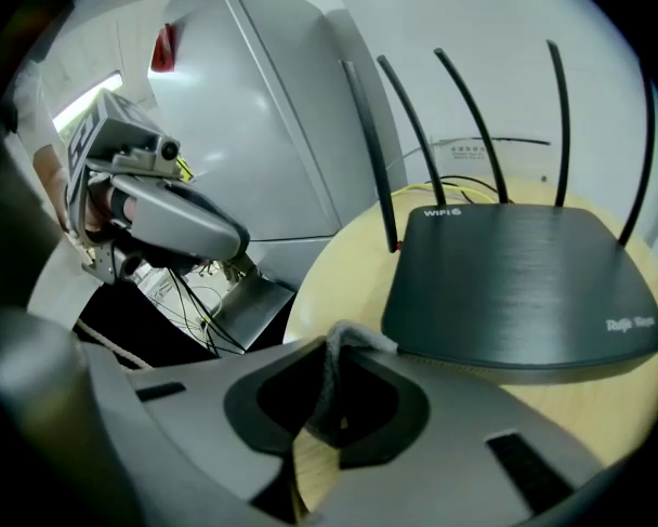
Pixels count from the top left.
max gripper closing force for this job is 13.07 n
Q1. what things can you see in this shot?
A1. there's a black router with antennas on a round light wood table, a big grey cabinet-like thing, another gripper device with a camera, some cables, and a bit of grey fabric-like material.

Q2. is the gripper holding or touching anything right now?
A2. it looks like a soft grey strip of fabric-like material is between its jaws, though it's hard to tell if it's gripped tightly.

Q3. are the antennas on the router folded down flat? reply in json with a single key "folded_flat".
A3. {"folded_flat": "no"}

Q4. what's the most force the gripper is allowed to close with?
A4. the gripper can close with at most 13.07 n.

Q5. Which is nearer to us in this shot, point (307, 121) or point (317, 350)?
A5. Point (317, 350).

